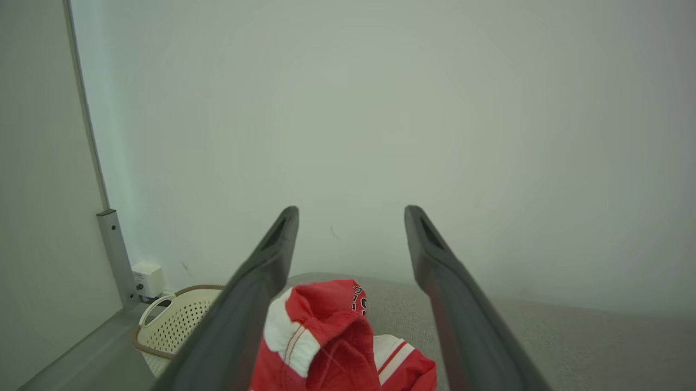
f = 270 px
Operator: Which object has the greater depth, the point at [418, 360] or the point at [393, 174]? Tell me briefly.
Robot: Farther: the point at [393, 174]
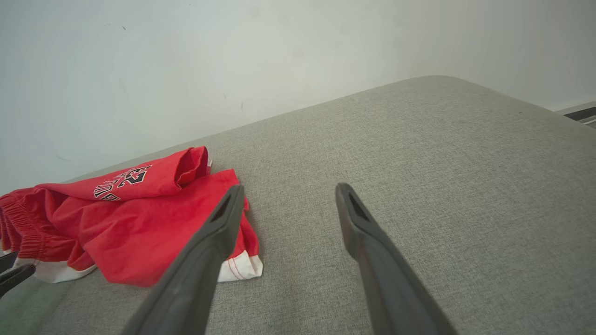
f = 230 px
Operator: Which object has the greater depth, the garment @ [125, 218] or the point at [312, 102]? Tell me briefly.
Robot: Farther: the point at [312, 102]
